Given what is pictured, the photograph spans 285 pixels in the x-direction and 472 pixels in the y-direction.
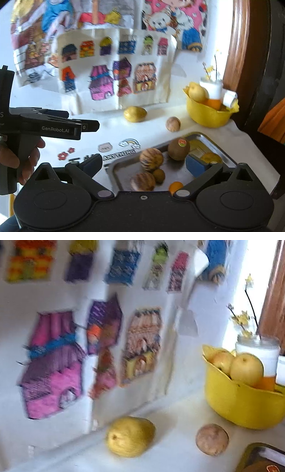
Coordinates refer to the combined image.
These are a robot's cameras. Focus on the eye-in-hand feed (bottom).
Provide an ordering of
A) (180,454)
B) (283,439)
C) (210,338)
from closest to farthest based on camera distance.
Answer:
(180,454), (283,439), (210,338)

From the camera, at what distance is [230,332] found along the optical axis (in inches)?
24.18

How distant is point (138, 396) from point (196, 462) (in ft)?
0.42

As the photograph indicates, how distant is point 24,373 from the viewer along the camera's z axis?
245mm

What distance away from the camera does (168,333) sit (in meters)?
0.42

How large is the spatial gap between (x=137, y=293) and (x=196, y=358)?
24.9cm

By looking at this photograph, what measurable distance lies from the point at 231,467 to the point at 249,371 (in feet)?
0.48

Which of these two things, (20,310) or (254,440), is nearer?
(20,310)

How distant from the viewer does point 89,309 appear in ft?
0.92

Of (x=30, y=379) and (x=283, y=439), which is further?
(x=283, y=439)

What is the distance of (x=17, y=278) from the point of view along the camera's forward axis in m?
0.21

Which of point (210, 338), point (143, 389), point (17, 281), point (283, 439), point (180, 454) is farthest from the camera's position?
point (210, 338)

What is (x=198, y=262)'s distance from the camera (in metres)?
0.40

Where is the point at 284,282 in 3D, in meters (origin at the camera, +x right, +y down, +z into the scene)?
(0.296, -0.172, 0.523)

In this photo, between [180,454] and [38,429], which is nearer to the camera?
[38,429]

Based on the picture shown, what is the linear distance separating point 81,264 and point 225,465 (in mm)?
324

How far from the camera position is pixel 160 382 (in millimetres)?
459

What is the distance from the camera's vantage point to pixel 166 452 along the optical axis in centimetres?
37.4

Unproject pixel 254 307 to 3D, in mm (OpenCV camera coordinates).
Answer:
(243, -115, 572)

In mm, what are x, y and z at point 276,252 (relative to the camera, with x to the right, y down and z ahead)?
(282, -239, 523)

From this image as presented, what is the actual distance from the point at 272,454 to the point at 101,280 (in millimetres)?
363

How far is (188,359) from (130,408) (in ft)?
0.57

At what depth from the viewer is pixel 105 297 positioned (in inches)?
11.38
